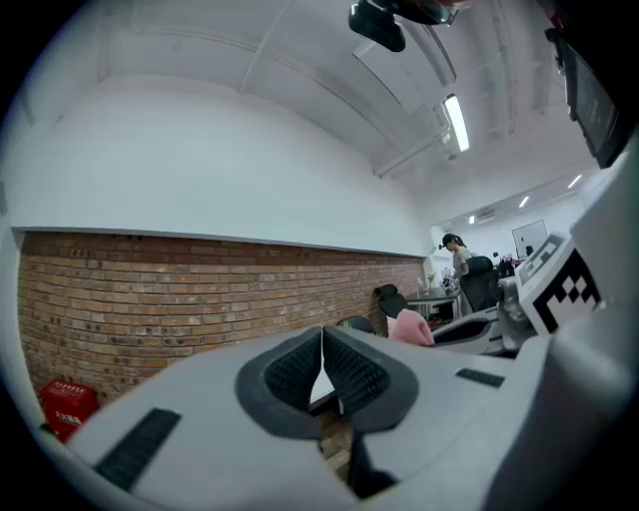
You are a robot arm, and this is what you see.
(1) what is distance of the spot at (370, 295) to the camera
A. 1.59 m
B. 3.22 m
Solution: A. 1.59 m
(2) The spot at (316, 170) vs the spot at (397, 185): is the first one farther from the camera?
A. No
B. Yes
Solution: A. No
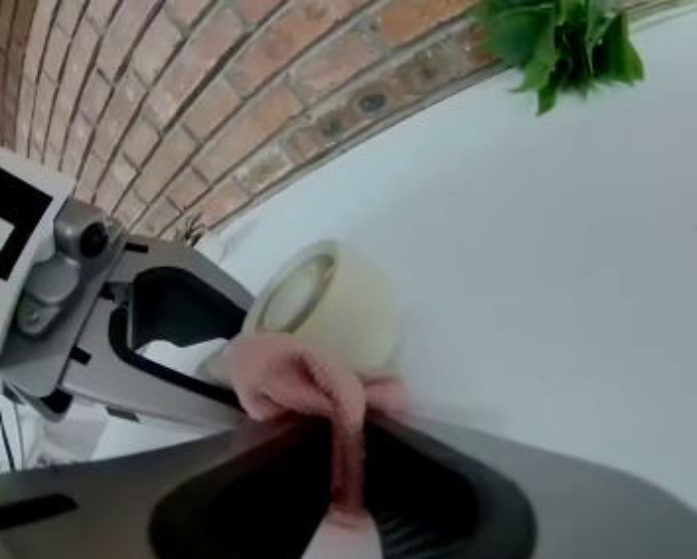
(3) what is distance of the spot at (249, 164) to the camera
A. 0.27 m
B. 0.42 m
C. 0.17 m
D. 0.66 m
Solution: B. 0.42 m
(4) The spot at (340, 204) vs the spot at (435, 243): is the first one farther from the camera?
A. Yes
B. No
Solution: A. Yes
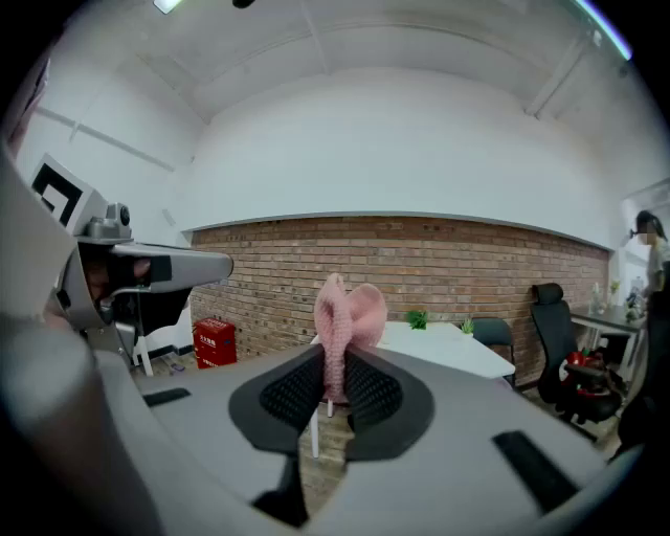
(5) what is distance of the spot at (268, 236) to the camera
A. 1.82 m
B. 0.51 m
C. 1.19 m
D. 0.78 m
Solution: C. 1.19 m
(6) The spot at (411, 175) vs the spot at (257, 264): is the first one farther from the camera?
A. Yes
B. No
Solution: B. No
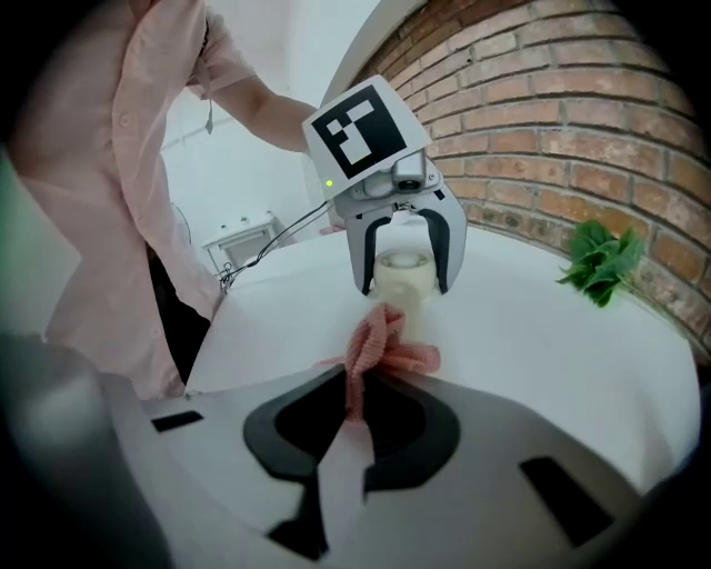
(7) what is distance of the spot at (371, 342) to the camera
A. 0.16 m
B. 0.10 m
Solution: B. 0.10 m
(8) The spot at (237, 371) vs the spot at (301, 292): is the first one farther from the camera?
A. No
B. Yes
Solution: A. No
